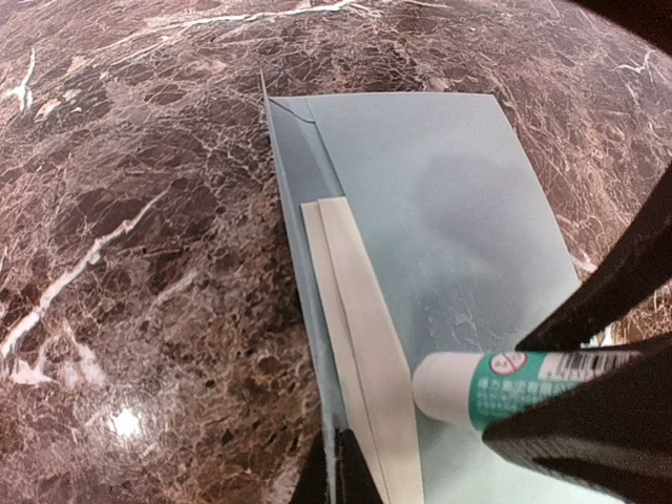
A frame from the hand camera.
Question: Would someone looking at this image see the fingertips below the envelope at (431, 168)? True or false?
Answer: True.

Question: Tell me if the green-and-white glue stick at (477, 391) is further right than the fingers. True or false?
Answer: true

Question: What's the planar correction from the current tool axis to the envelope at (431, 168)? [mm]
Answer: You'd move 39 millimetres right and 62 millimetres up.

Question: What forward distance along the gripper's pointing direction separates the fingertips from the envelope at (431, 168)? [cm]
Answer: Something like 7.8 centimetres.

